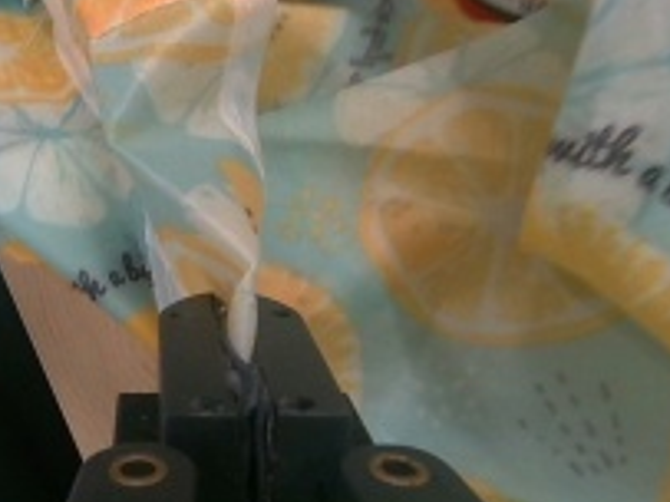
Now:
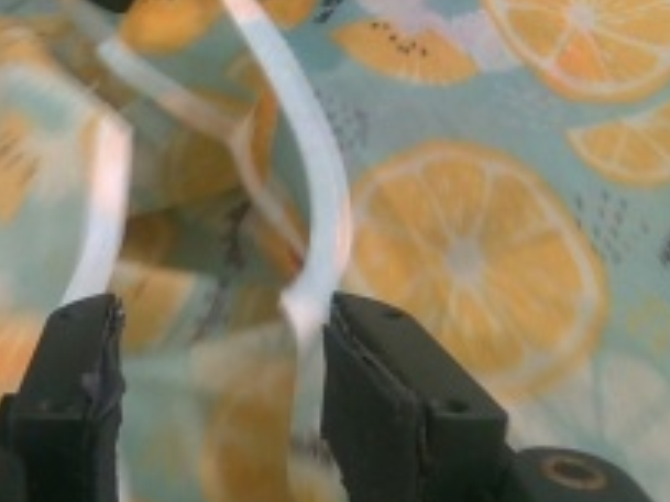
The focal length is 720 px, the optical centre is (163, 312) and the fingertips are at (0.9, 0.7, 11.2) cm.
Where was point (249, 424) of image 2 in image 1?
[413, 178]
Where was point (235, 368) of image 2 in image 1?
[392, 116]
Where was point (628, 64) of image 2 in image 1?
out of view
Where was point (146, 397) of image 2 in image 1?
[286, 160]
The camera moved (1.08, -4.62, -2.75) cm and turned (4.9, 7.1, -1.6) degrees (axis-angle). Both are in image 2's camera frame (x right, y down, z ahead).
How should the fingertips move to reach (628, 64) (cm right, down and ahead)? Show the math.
In image 1: out of view, so can't triangulate
Estimated depth ≈ 16.7 cm
Right of the camera = (x - centre x) × depth / focal length = (628 - 163) × 16.7 / 720 = 10.8 cm
Down from the camera = (y - centre y) × depth / focal length = (64 - 312) × 16.7 / 720 = -5.8 cm
Offset = (right, down, depth) - fingertips = (10.8, -5.8, 16.7) - (0.9, 0.7, 11.2) = (9.9, -6.5, 5.5) cm
Between the fingers? no
